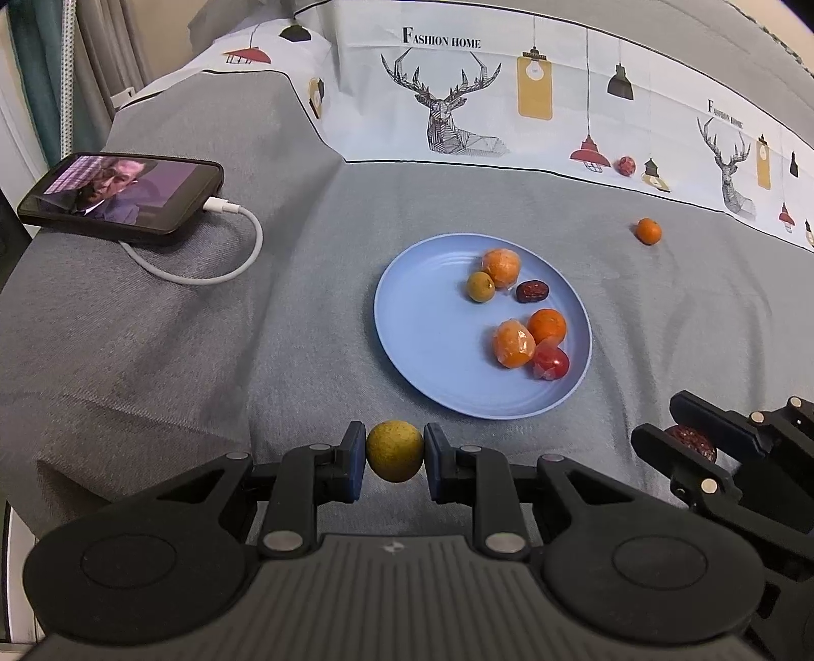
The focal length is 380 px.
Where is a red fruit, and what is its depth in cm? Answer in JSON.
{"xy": [549, 361], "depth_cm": 30.0}
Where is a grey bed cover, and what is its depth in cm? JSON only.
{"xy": [131, 377], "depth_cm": 14.7}
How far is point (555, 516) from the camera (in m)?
0.074
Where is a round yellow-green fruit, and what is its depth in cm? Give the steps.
Position in the image: (394, 446)
Opposite edges: (394, 420), (394, 482)
Size in the image = 482 - 420 = 62 px
True size: about 2.2 cm
Depth = focal length * true size / size in the image = 380 * 2.2 / 62 = 13.5 cm
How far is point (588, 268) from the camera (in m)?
0.396
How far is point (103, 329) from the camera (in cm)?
14.9
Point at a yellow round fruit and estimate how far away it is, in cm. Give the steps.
Position in the image: (478, 285)
Opposite edges: (470, 276), (491, 298)
Size in the image = sqrt((491 - 470)^2 + (298 - 276)^2) = 30 px
True size: about 2.8 cm
Depth = focal length * true size / size in the image = 380 * 2.8 / 30 = 35.5 cm
